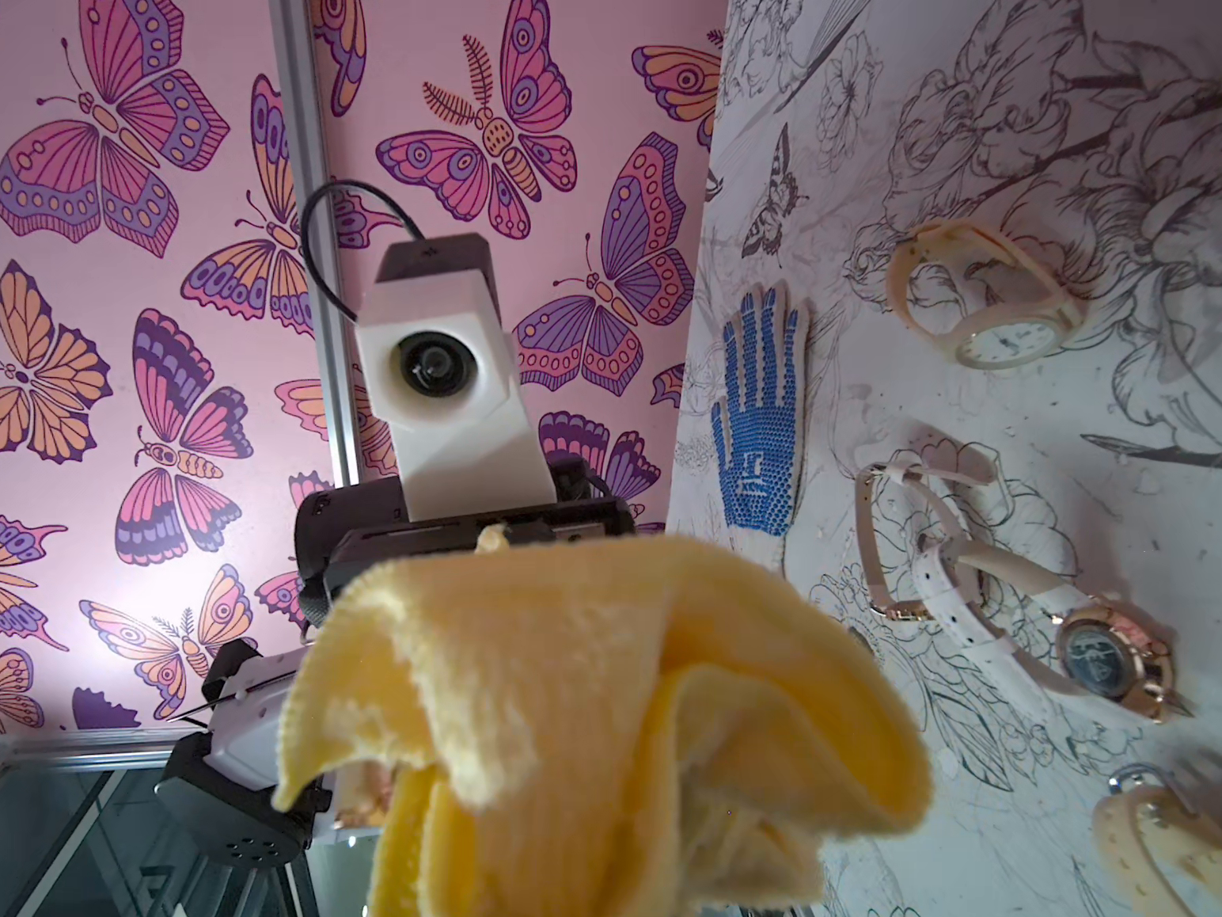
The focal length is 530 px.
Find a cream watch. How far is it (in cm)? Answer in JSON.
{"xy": [1007, 334], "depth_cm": 19.3}
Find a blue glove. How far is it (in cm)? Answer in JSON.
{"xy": [760, 413], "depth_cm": 39.7}
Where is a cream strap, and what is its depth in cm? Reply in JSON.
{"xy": [1144, 823], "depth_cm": 15.7}
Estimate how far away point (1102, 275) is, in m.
0.18
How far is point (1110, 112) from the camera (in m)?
0.18
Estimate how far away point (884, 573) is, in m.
0.28
